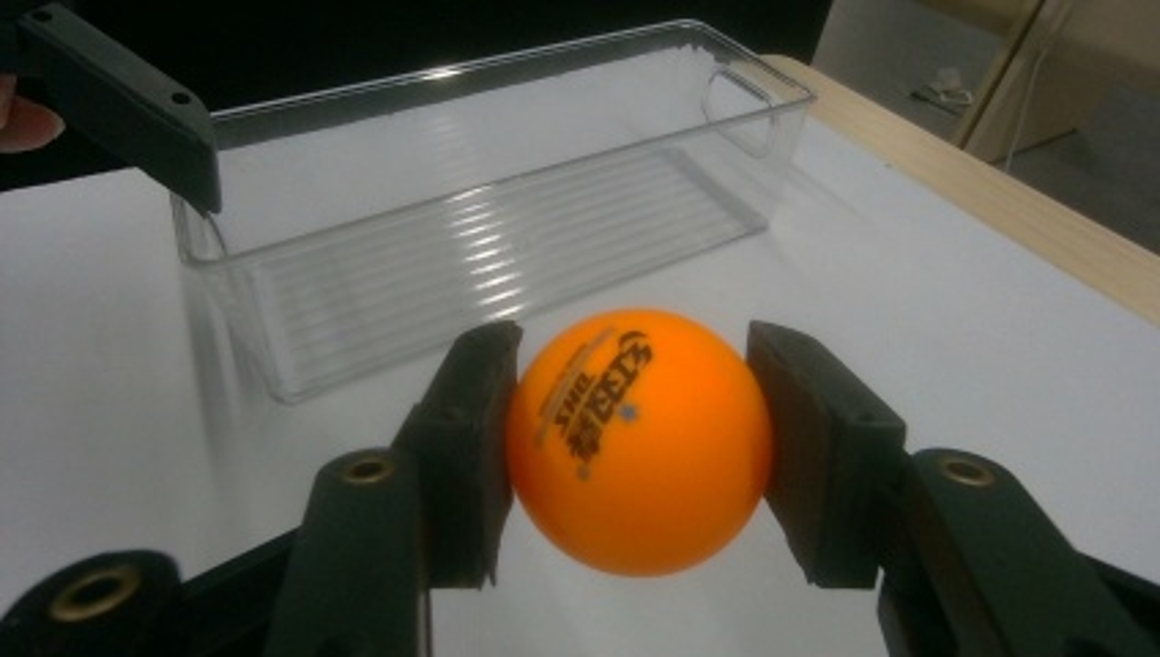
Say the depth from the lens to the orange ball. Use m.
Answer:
~0.075 metres.
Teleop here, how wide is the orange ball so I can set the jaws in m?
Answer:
~0.036 metres.
